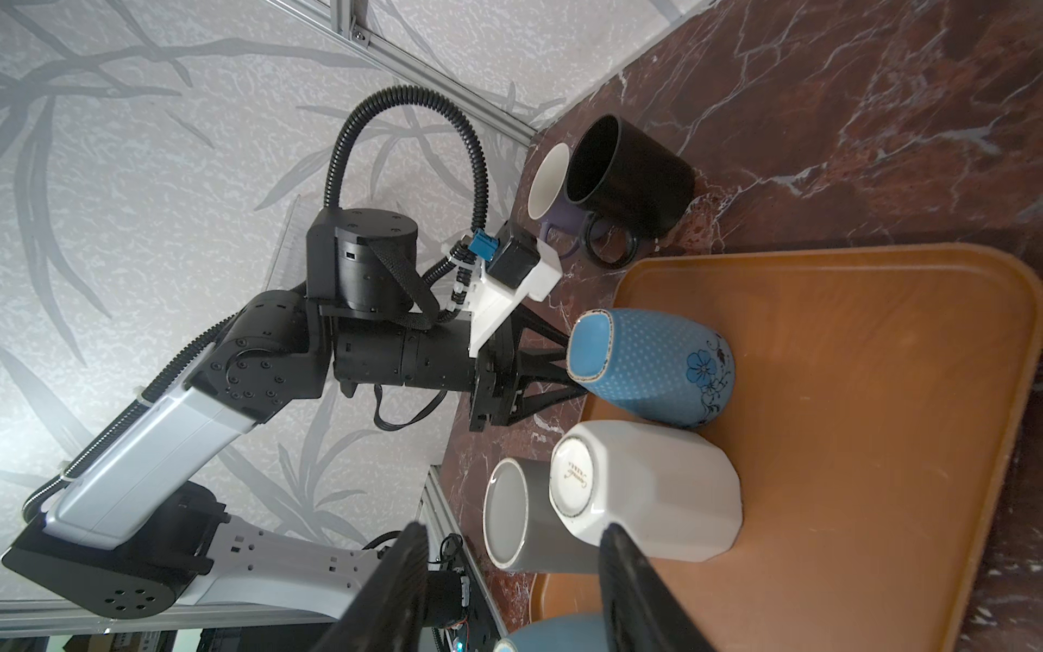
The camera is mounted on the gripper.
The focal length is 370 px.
### How far back from the lens is the blue dotted mug at pixel (649, 361) (inches)?
Maybe 9.7 in.

### What would you say the width of the black mug at pixel (628, 180) is (inches)?
Looks like 4.8 in.

### Who's farther from the camera here, the lilac mug at pixel (559, 215) or the black mug at pixel (628, 180)?
Farther: the lilac mug

